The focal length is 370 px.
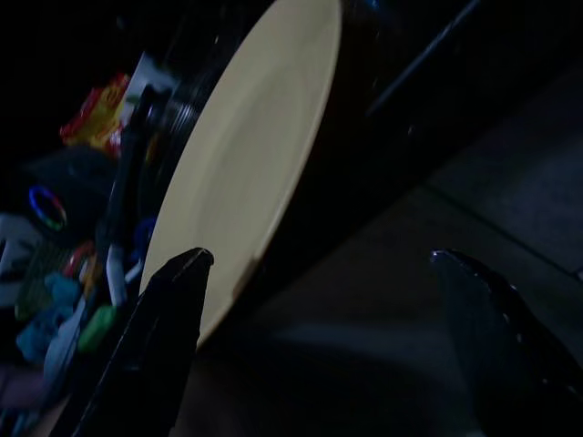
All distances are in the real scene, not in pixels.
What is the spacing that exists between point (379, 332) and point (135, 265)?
0.830 ft

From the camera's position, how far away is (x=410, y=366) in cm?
38.7

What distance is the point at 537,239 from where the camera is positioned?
9.10 inches

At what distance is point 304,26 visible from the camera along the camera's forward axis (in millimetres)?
186

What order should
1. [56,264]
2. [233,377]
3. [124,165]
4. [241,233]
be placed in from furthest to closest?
[56,264] > [124,165] > [233,377] > [241,233]

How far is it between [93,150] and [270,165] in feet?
1.587

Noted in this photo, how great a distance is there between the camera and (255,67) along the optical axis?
249 mm

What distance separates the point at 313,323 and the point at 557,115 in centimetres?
21.9

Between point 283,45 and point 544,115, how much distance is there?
13.9 centimetres

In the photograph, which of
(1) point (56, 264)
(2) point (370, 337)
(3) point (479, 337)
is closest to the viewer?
(3) point (479, 337)

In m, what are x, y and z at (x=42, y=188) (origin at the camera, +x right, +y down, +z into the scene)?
(-0.348, -0.037, 0.506)

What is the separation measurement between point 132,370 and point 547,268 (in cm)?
28.3

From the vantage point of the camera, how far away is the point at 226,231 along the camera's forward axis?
209 millimetres

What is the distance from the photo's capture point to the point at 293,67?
0.649ft

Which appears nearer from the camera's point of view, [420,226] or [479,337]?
[479,337]

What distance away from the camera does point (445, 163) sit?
0.576ft

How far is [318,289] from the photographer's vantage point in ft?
0.860

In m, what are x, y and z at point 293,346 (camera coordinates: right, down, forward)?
(-0.001, 0.119, 0.335)

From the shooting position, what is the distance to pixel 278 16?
0.219 metres

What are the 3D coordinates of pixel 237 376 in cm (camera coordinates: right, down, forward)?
(-4.3, 12.0, 27.4)

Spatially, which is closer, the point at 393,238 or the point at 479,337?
the point at 479,337
